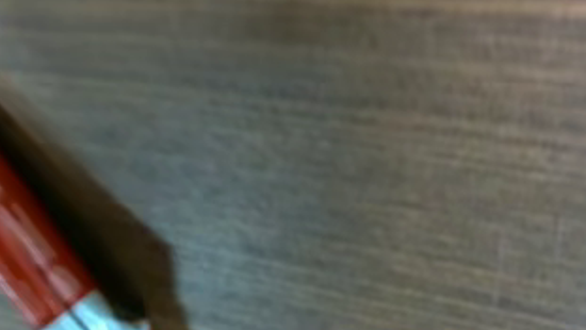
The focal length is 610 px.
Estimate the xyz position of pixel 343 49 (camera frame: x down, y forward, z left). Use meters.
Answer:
(-0.021, 0.118, -0.009)

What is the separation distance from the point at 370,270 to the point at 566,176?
4.2 cm

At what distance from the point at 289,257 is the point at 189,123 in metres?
0.038

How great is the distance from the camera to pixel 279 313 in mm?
148

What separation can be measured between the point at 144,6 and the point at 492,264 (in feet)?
0.288

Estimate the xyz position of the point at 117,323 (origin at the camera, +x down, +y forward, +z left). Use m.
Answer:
(0.038, 0.142, 0.042)

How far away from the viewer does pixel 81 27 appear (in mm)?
130

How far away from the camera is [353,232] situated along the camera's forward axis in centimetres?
13.3

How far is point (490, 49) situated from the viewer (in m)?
0.112

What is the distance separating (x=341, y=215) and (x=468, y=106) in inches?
1.33

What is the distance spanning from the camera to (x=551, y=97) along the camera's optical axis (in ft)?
0.371

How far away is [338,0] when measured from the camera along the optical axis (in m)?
0.115

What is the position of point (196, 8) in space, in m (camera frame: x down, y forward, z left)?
(-0.031, 0.122, 0.019)

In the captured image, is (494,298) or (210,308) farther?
(210,308)

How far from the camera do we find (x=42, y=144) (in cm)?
14.6

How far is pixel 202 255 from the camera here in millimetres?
147

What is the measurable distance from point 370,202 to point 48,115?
78 mm

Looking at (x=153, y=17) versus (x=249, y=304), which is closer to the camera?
(x=153, y=17)

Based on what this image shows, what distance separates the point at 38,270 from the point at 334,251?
0.071 metres

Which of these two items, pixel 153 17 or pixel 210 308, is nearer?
pixel 153 17

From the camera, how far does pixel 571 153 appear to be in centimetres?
11.6
